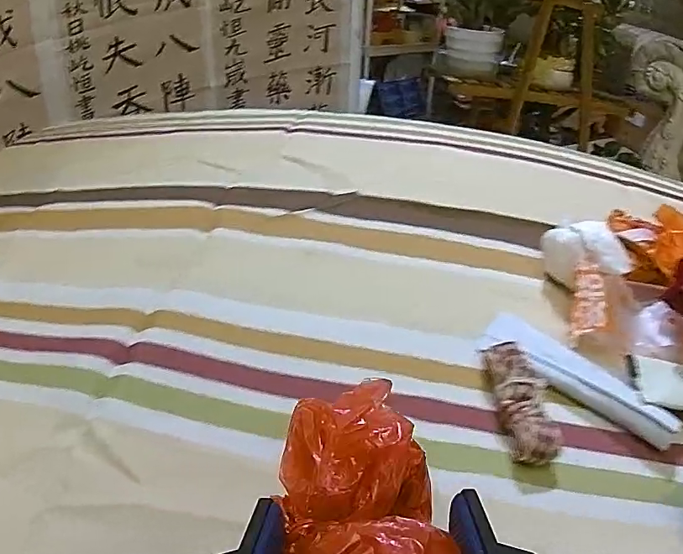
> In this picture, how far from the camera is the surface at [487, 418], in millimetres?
184 millimetres
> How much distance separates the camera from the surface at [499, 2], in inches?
49.2 inches
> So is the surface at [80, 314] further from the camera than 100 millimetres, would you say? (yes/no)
yes
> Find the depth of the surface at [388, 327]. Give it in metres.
0.226 metres
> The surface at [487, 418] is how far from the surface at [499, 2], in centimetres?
140.6 centimetres
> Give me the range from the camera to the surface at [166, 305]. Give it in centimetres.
23.7 centimetres
